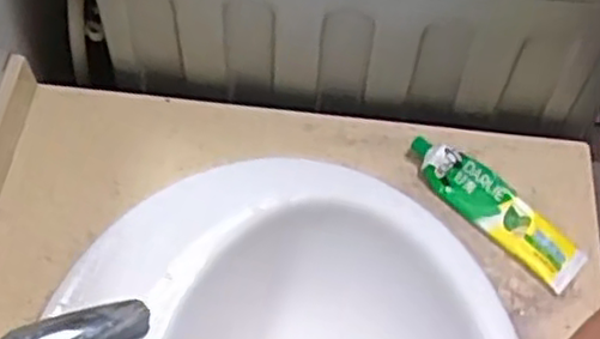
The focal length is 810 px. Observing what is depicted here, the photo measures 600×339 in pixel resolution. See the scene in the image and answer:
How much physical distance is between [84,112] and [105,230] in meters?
0.146

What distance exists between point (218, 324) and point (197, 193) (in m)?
0.137

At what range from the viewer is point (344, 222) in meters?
0.842

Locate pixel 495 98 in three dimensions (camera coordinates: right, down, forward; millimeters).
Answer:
(212, -77, 870)

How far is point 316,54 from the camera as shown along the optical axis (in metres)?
0.860

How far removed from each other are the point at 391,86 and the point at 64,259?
38.1 cm

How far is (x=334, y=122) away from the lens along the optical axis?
2.933 ft

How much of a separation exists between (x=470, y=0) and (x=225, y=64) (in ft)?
0.927

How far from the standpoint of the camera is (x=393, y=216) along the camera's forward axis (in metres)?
0.837

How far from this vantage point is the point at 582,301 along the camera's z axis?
0.797m

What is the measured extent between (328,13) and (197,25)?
0.143 meters

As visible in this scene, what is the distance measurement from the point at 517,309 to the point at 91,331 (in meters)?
0.420

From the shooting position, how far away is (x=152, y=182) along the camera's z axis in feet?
2.812

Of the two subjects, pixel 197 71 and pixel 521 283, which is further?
pixel 197 71

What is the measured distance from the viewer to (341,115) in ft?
2.956

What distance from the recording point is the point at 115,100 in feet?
2.937

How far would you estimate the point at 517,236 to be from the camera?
0.815 metres

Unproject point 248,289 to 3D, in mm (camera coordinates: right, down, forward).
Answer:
(-53, 123, 854)

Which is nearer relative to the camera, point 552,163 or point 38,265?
point 38,265

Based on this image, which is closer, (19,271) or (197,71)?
(19,271)

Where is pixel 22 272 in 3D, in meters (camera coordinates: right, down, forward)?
(-0.264, 0.097, 0.792)
